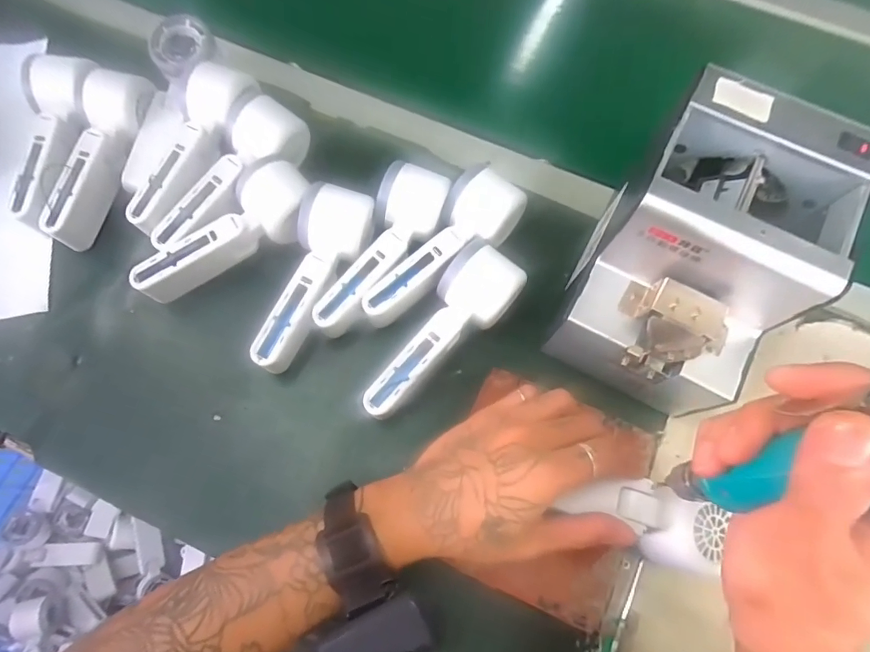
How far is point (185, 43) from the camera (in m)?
0.426
